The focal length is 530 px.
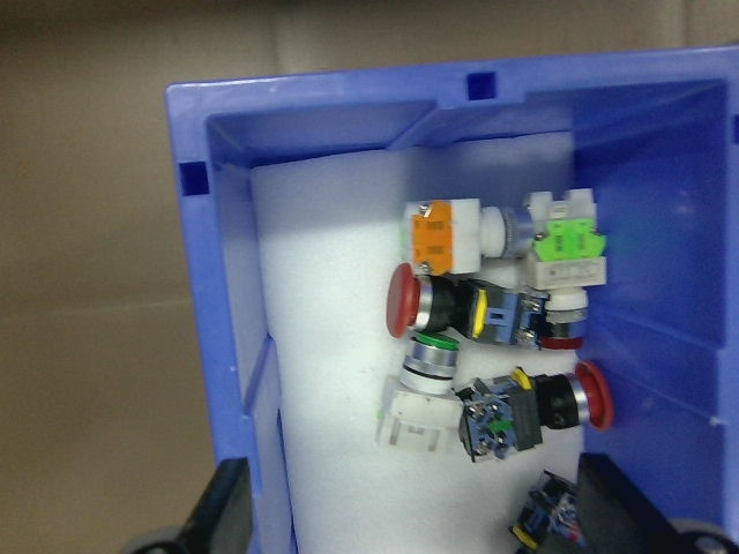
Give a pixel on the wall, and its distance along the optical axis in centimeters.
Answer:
(221, 254), 17.6 centimeters

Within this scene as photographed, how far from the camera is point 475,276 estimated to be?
0.283m

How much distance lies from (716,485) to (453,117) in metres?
0.176

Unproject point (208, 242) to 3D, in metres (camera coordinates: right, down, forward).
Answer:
(-0.054, -0.011, 0.175)

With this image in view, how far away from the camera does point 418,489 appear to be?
0.304m

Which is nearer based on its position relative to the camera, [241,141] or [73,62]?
[241,141]

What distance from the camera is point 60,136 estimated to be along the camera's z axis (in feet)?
0.938

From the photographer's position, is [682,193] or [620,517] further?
[682,193]

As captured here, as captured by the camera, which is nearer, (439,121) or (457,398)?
(439,121)

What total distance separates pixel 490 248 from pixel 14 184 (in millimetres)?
255

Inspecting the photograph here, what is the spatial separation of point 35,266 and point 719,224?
0.328 m

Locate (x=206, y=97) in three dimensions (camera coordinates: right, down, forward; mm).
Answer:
(-52, -56, 166)

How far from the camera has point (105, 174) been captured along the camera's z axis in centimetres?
29.0

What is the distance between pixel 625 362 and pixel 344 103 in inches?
7.37

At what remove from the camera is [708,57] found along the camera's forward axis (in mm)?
184

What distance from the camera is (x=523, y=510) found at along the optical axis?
0.308 metres

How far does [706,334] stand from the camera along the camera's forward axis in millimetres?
208

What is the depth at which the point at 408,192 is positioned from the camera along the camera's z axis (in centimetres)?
28.4
